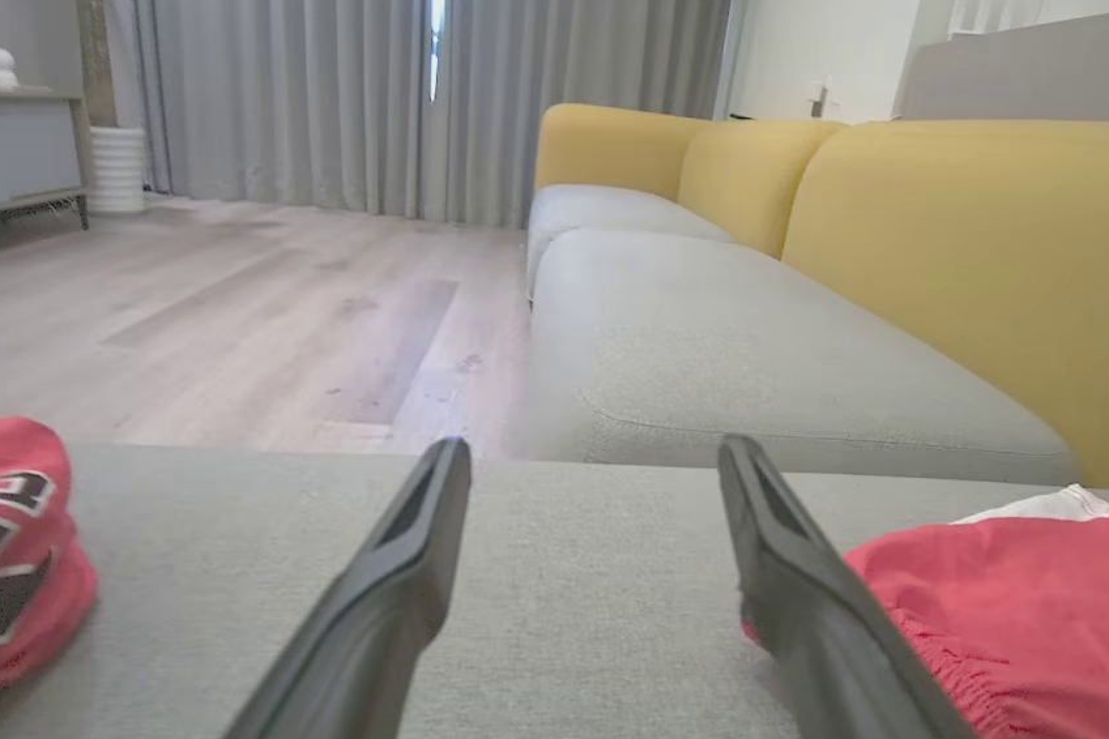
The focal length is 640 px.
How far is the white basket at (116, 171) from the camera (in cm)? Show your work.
True size ≈ 33.6 cm
Opposite edges: (116, 128), (116, 212)
Size in the image = 212 − 128 = 84 px
Depth = focal length × true size ÷ size in the image = 640 × 33.6 ÷ 84 = 256.0 cm
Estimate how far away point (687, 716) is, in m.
0.23
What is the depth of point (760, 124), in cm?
198.2
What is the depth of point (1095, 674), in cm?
23.6
